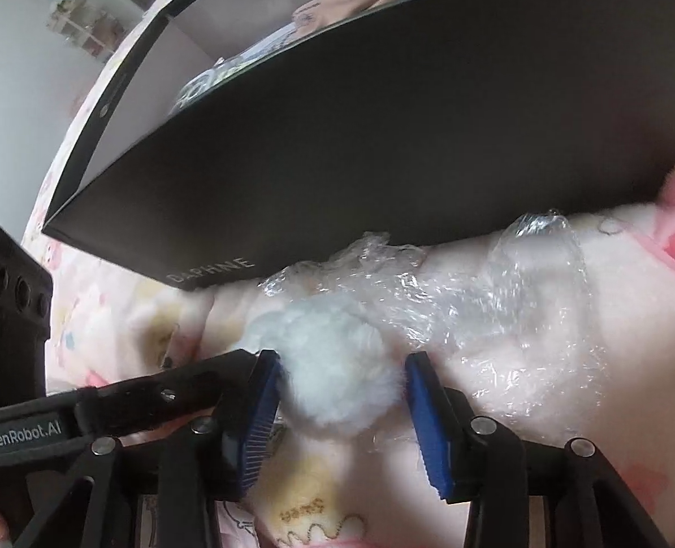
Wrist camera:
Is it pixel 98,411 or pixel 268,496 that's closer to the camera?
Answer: pixel 98,411
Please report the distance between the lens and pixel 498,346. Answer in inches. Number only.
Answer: 4.4
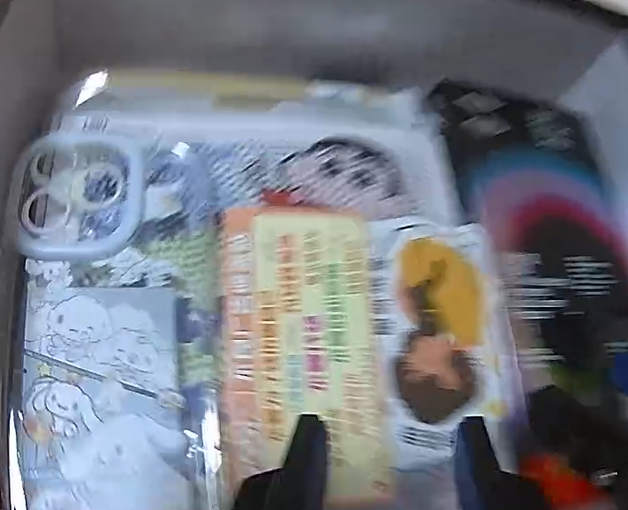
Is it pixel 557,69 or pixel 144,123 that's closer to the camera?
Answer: pixel 144,123
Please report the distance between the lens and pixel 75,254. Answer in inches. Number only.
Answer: 6.9
